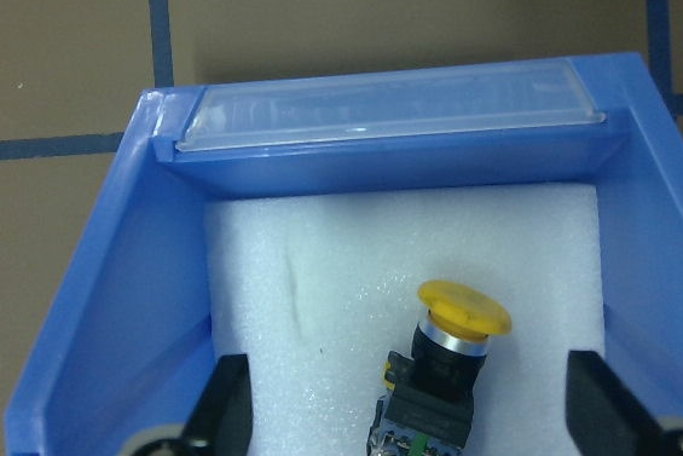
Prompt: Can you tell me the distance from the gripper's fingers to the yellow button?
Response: 0.06 m

